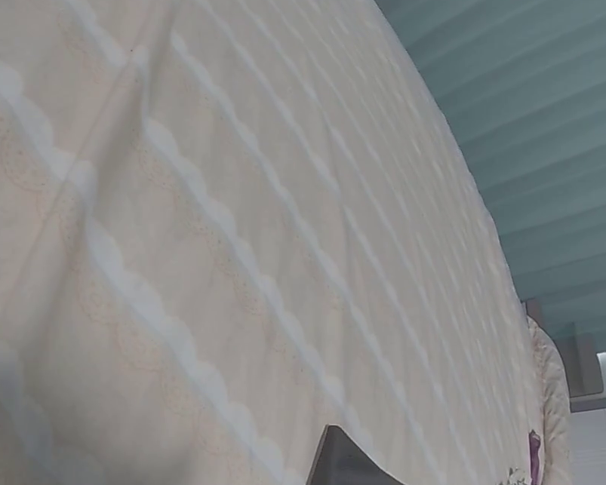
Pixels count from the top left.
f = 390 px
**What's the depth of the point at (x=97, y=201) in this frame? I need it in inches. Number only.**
6.4

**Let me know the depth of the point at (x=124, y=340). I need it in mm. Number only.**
149

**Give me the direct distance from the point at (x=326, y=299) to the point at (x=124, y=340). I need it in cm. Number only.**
16.9

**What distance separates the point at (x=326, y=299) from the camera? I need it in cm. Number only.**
29.1

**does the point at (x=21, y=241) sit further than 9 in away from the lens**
nope

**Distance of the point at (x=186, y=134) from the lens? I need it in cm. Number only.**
22.9

